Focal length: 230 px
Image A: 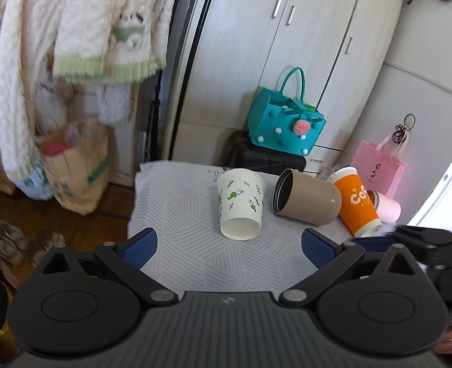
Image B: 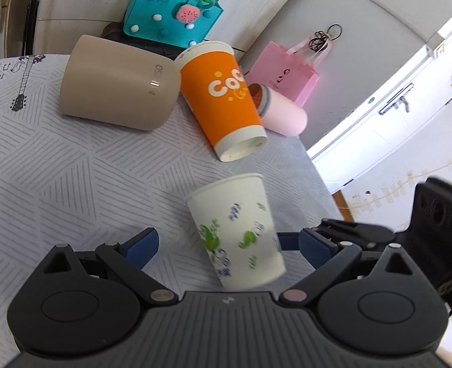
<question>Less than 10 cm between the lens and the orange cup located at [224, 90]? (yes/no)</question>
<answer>no</answer>
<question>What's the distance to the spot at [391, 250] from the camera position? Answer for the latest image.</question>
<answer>7.7 cm</answer>
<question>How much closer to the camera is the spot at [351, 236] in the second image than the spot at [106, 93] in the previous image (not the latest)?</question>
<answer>57.1 cm</answer>
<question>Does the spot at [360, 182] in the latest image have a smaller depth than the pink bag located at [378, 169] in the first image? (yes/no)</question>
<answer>no</answer>
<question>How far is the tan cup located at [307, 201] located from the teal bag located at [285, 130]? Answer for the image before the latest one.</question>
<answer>61.1 cm</answer>
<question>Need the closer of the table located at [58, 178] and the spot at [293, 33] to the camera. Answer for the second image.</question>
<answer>the table located at [58, 178]</answer>
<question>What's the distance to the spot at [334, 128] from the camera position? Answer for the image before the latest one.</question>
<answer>118.7 cm</answer>
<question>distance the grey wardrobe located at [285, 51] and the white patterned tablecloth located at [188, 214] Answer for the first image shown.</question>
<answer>87.9 cm</answer>
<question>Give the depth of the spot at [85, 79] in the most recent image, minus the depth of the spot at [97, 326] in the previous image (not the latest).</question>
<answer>9.1 cm</answer>
